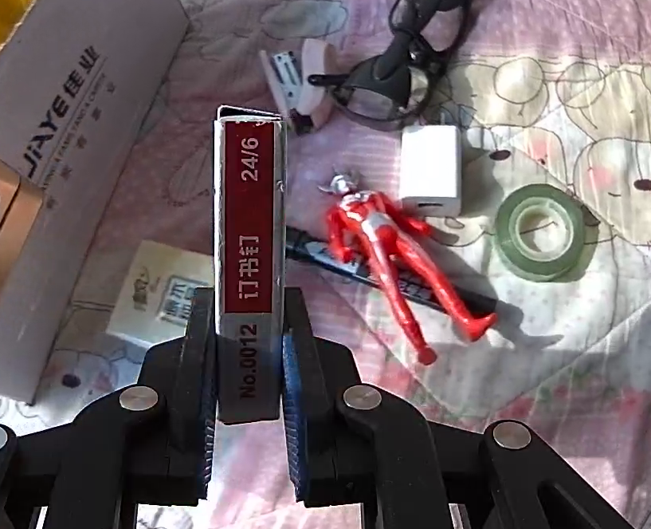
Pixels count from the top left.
dist the surface at (17, 92) to the surface at (92, 234)?
10.7 cm

What's the distance to the surface at (550, 100) from the camera position?
26.1 cm

Please give distance of the surface at (210, 387) from the surface at (193, 285).
14.6 cm

Let me know the depth of the surface at (388, 255).
22.2 cm

